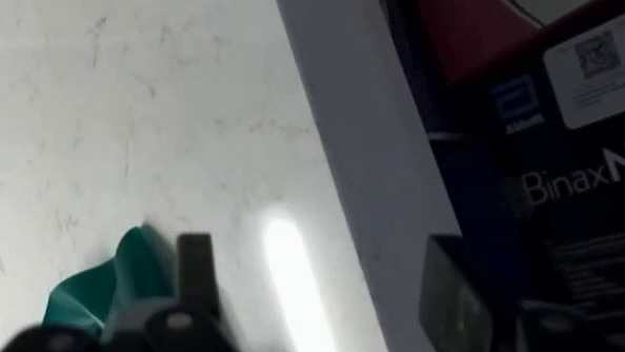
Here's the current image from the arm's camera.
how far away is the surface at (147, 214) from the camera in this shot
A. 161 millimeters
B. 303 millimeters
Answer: B.
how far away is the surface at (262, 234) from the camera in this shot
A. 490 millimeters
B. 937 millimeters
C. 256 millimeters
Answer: C.
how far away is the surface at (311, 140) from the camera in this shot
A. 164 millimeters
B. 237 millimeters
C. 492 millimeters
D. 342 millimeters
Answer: B.
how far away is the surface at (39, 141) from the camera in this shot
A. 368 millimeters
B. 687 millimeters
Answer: A.
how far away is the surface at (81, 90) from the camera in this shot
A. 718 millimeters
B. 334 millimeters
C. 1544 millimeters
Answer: B.
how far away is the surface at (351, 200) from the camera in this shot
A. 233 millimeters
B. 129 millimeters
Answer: A.
